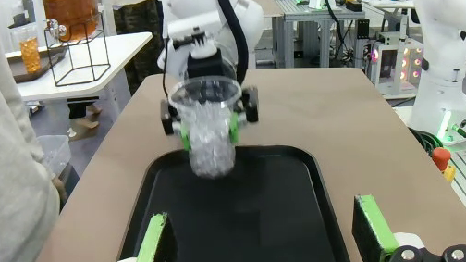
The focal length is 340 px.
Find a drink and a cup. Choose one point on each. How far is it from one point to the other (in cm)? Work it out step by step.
Drink: at (74, 10), depth ≈ 75.2 cm
Cup: at (203, 101), depth ≈ 43.3 cm
Offset in the image plane ≈ 46.9 cm
Depth offset = 75.2 − 43.3 = 31.9 cm
Distance = √(offset in the image plane² + depth offset²) = √(46.9² + 31.9²) = 56.7 cm
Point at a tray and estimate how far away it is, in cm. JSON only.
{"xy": [263, 255], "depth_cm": 36.9}
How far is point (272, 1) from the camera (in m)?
2.57
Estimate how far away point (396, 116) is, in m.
0.66
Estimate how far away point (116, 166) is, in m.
0.53
